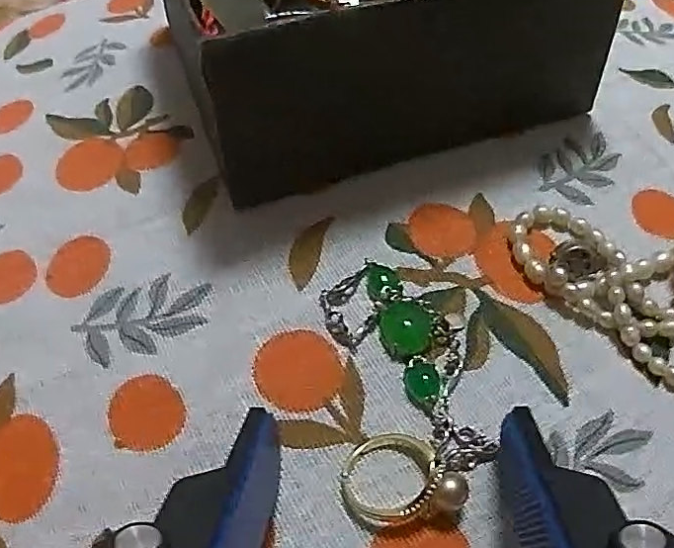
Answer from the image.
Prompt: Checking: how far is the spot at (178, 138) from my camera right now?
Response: 19.4 cm

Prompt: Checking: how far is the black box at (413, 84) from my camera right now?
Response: 15.8 cm

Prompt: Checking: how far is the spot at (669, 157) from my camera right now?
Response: 18.2 cm

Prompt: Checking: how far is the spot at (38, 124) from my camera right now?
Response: 20.7 cm

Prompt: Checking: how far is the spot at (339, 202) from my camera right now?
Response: 17.3 cm

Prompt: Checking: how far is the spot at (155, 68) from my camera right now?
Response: 22.3 cm

